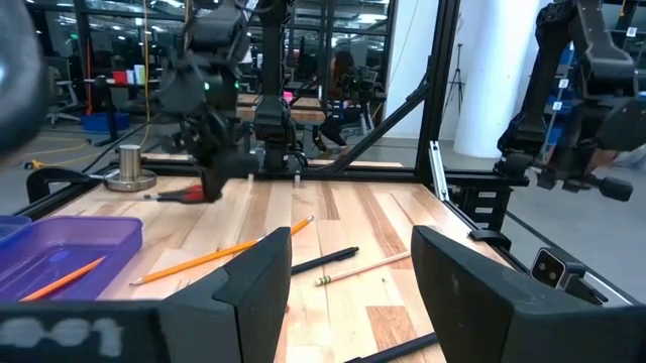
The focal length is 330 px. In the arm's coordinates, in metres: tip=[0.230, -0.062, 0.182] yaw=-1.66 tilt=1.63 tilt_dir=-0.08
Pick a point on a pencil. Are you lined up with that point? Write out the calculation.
Pencil: at (66, 280)
Where the gripper would land if it went straight down: below the image
Gap right in the image: about -0.293 m
Gap up in the image: about 0.222 m
Image right, in the arm's axes = (cos(yaw), sin(yaw)) = (cos(-1.66), sin(-1.66)) = (-0.089, -0.996)
Image up, in the arm's axes = (-sin(yaw), cos(yaw)) = (0.996, -0.089)
Move = gap right * image right + gap up * image up = -0.293 * (-0.089, -0.996) + 0.222 * (0.996, -0.089) = (0.247, 0.272) m
Goal = tip + move = (0.230, -0.062) + (0.247, 0.272) = (0.477, 0.210) m
Length of the move = sqrt(0.247^2 + 0.272^2) = 0.367 m
Lined up (within 0.02 m)? 0.367 >= 0.02, so no
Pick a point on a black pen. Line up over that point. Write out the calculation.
Black pen: at (348, 252)
Where the gripper would land if it went straight down: below the image
Gap right in the image: about 0.037 m
Gap up in the image: about 0.328 m
Image right, in the arm's axes = (cos(yaw), sin(yaw)) = (cos(-1.66), sin(-1.66)) = (-0.089, -0.996)
Image up, in the arm's axes = (-sin(yaw), cos(yaw)) = (0.996, -0.089)
Move = gap right * image right + gap up * image up = 0.037 * (-0.089, -0.996) + 0.328 * (0.996, -0.089) = (0.323, -0.066) m
Goal = tip + move = (0.230, -0.062) + (0.323, -0.066) = (0.553, -0.128) m
Length of the move = sqrt(0.323^2 + (-0.066)^2) = 0.330 m
Lined up before the move (within 0.02 m)? 0.330 >= 0.02, so no
